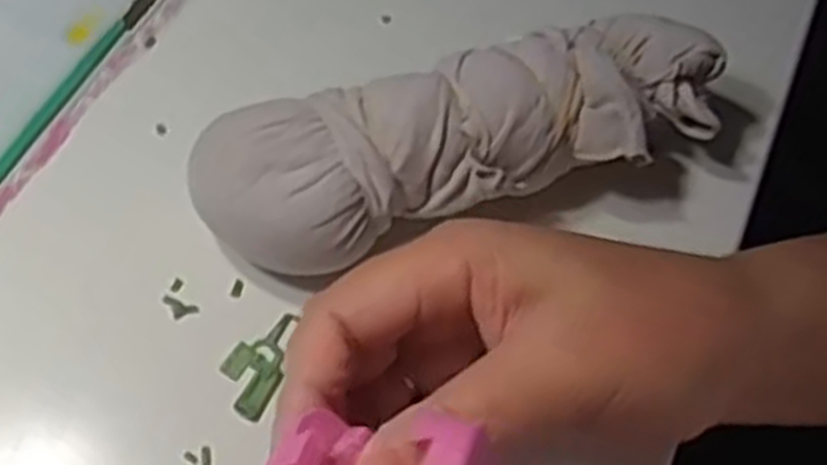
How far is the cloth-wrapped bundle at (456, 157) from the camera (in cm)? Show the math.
Edge pixels: (191, 201), (725, 65)
Physical size ≈ 20.4 cm
Apparent size = √((725 − 191)² + (201 − 65)²) = 551 px
Focal length ≈ 990 px
Depth = focal length × physical size / apparent size = 990 × 20.4 / 551 = 36.7 cm
